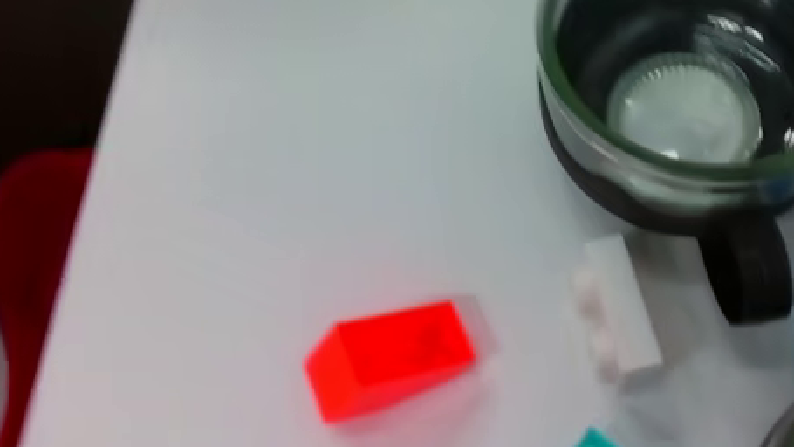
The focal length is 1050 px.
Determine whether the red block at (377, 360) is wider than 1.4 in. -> No
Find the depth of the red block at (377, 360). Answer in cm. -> 22.9
